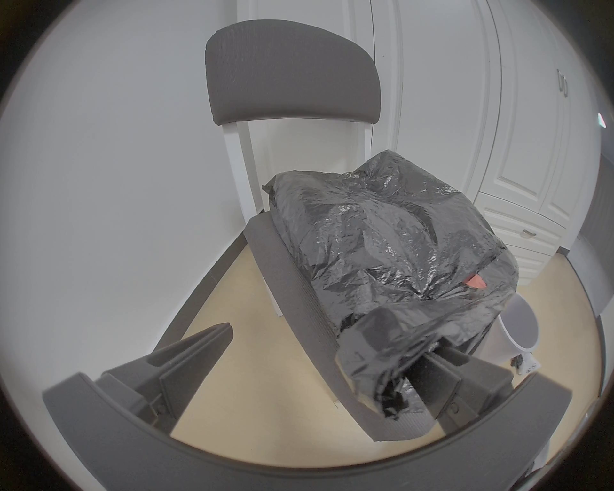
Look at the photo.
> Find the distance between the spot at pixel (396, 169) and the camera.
Estimated at 0.320 m.
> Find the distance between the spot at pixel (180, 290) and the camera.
Estimated at 0.530 m.
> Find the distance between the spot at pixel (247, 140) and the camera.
Estimated at 0.499 m.
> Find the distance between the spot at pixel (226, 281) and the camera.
Estimated at 0.739 m.
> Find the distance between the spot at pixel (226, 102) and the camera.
Estimated at 0.184 m.
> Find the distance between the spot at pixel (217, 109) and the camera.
Estimated at 0.188 m.
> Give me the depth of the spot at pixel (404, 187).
The depth is 0.289 m.
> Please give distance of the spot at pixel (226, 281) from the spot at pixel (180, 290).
0.232 m
